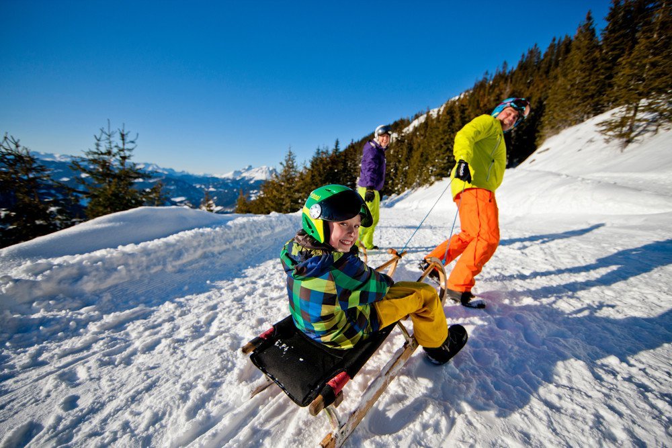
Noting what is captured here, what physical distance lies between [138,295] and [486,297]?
216 inches

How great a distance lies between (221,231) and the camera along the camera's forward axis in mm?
6332

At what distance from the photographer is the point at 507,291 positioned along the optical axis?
354 centimetres

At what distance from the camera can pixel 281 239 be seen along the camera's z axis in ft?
23.1

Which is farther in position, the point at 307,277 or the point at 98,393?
the point at 98,393

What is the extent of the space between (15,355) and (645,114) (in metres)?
29.1

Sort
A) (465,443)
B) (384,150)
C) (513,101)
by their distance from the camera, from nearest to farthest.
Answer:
(465,443) < (513,101) < (384,150)

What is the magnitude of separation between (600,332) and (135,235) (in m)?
8.18

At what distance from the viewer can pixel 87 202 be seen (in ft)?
42.0

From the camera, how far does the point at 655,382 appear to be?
197cm

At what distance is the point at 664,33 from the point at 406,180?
89.3 ft

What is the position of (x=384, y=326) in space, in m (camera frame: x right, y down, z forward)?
(0.44, 0.92, 2.06)

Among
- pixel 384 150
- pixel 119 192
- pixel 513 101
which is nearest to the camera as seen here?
pixel 513 101

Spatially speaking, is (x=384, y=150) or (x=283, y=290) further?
(x=384, y=150)

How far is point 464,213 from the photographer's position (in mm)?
3457

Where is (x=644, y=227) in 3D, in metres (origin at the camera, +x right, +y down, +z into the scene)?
(7.63, 0.08, 5.69)

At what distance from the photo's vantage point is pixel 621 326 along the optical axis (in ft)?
8.69

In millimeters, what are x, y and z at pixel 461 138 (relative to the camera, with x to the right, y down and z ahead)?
(1831, -1247, 3363)

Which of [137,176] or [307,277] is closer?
[307,277]

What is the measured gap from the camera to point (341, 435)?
156 centimetres

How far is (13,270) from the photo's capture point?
338 cm

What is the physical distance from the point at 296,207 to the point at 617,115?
87.1 feet

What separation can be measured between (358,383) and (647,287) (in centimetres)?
448
